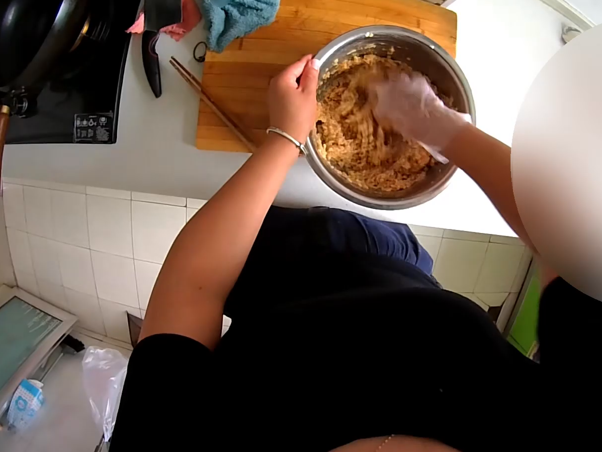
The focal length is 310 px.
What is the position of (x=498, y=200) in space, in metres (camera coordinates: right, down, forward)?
(0.220, -0.027, 0.290)

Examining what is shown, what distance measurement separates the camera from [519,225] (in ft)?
0.911

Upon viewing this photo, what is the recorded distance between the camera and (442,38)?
0.422m

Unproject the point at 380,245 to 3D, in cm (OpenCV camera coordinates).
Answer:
(10.1, 2.5, 38.1)

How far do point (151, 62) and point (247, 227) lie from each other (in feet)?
1.222

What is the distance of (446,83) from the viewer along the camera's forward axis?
15.02 inches

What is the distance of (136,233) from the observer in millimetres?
1302

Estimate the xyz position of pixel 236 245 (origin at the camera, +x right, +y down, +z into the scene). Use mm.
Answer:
(-68, 21, 317)

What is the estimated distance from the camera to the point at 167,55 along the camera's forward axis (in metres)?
0.446

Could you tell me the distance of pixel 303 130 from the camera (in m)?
0.338

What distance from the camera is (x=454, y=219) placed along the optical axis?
613mm

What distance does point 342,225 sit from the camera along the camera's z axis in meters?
0.400

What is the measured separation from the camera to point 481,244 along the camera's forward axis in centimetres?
134.0

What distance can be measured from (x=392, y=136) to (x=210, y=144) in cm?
29.8
